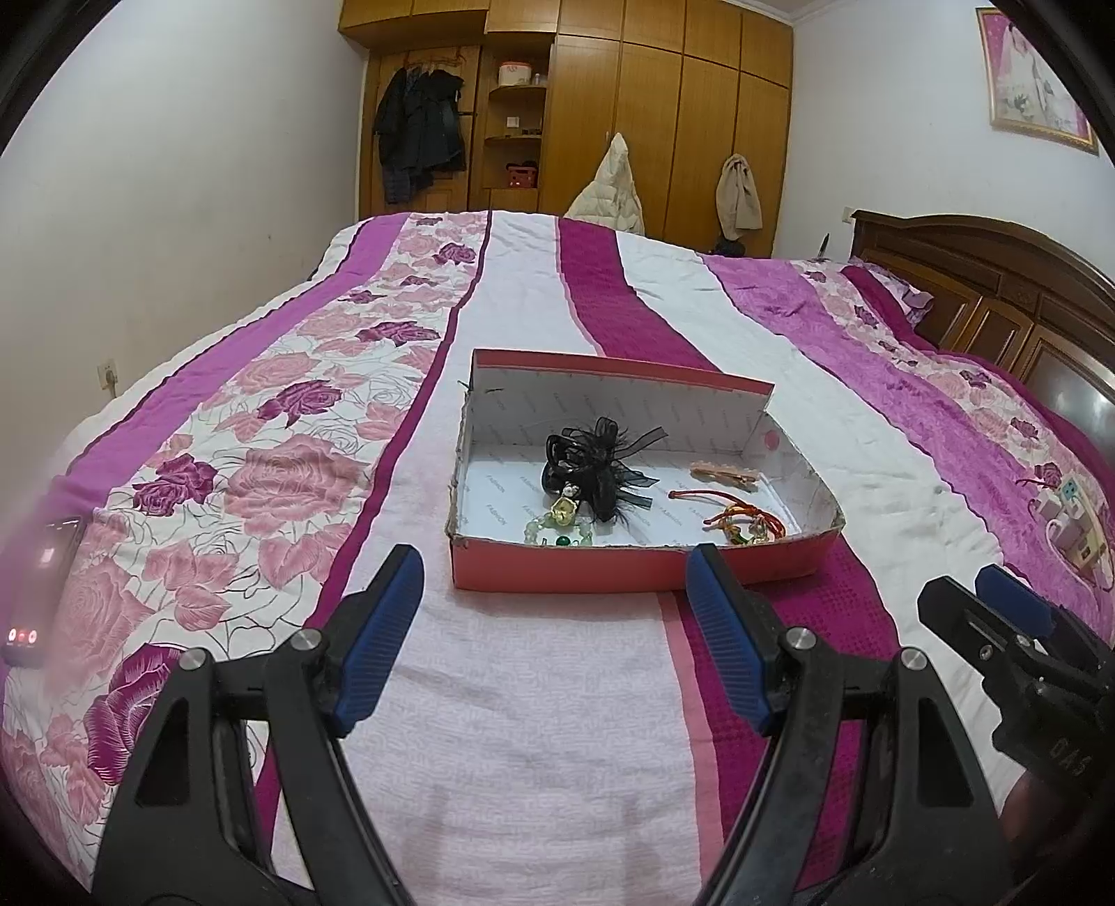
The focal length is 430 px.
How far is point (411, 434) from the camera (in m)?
0.360
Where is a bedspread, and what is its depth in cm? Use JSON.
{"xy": [548, 747], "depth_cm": 16.5}
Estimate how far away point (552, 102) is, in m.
1.927
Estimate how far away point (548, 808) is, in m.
0.138
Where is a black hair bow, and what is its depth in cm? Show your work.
Position in the image: (582, 457)
Edge pixels: (593, 513), (610, 419)
Apparent size = √((610 - 593)² + (513 - 419)²) = 96 px
Real size ≈ 7.3 cm
Depth = focal length · real size / apparent size = 430 · 7.3 / 96 = 32.7 cm
